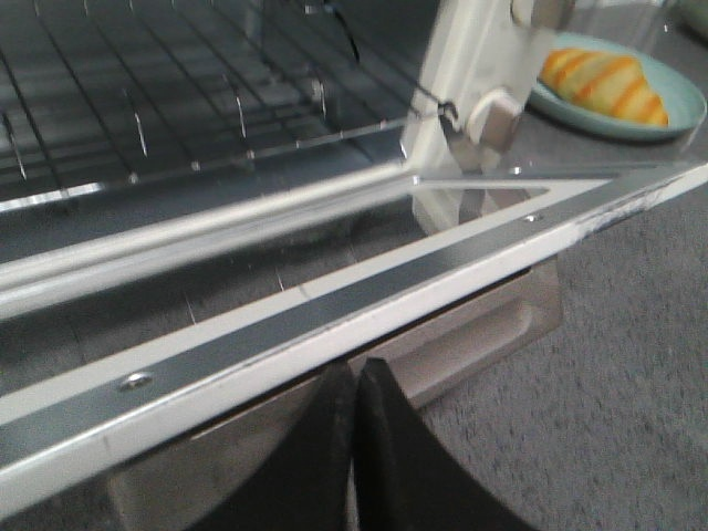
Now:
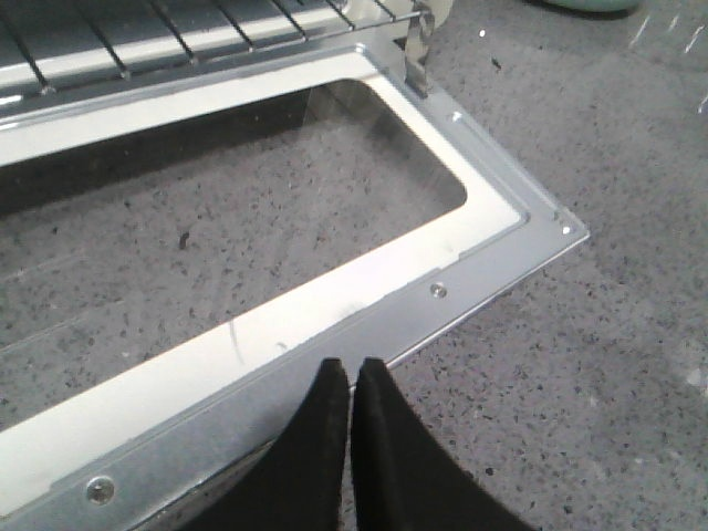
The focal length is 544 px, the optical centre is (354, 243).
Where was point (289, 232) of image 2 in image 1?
hidden
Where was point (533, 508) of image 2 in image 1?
out of view
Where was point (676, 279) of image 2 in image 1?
out of view
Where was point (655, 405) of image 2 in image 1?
out of view
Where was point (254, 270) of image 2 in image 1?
hidden
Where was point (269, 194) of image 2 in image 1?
hidden
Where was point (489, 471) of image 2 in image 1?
out of view
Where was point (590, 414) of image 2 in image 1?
out of view
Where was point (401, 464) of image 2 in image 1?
on the gripper
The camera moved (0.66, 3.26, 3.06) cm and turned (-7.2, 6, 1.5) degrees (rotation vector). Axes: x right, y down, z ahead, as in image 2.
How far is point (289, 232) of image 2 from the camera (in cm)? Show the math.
In image 1: hidden, so can't triangulate
Depth ≈ 23.8 cm
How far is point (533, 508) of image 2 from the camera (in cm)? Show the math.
In image 1: out of view, so can't triangulate
Depth ≈ 18.5 cm
